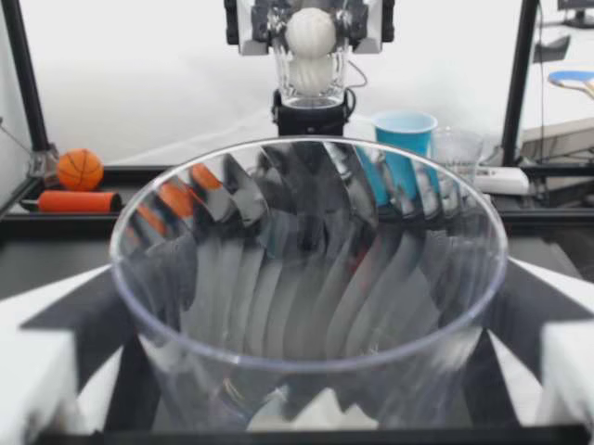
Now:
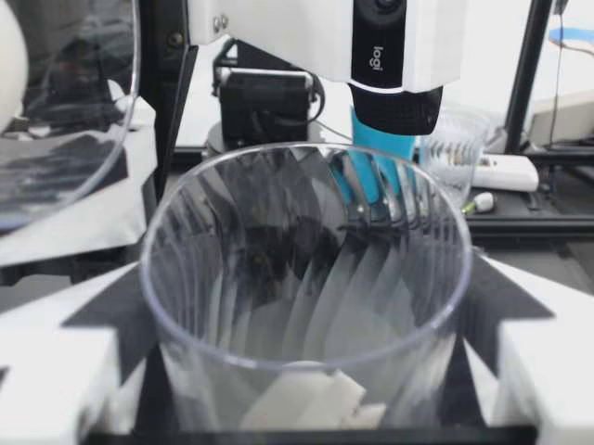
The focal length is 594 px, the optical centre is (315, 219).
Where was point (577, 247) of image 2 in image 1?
[557, 232]
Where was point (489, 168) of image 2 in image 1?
[488, 177]
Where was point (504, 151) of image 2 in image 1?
[501, 164]
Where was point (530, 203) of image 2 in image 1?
[522, 203]
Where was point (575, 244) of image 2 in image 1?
[556, 230]
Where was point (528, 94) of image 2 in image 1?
[519, 118]
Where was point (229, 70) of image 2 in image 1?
[283, 100]
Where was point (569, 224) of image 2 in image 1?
[551, 216]
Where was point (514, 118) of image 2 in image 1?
[508, 138]
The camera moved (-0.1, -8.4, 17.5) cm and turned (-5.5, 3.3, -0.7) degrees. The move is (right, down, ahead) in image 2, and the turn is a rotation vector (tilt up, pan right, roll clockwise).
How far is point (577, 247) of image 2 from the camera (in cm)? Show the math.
Match in image 1: (557, 232)
Lens distortion: small
Without the rotation = (557, 232) rotated by (5.5, -3.3, 0.7) degrees = (519, 178)
Disparity in y = 178 − 247 = -69 px
Pixels from centre = 178 − 219 = -41 px
Depth = (focal length × move down − pixels from centre × move ahead) ÷ disparity = (594 × (-8.4) − (-41) × 17.5) ÷ (-69) = (-4989.6 − (-717.5)) ÷ (-69) = -4272.1 ÷ (-69) = 61.9 cm
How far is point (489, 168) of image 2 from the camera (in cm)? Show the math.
Match in image 1: (488, 177)
Lens distortion: small
Without the rotation = (488, 177) rotated by (5.5, -3.3, 0.7) degrees = (454, 122)
Disparity in y = 122 − 168 = -46 px
Pixels from centre = 122 − 219 = -97 px
Depth = (focal length × move down − pixels from centre × move ahead) ÷ disparity = (594 × (-8.4) − (-97) × 17.5) ÷ (-46) = (-4989.6 − (-1697.5)) ÷ (-46) = -3292.1 ÷ (-46) = 71.6 cm
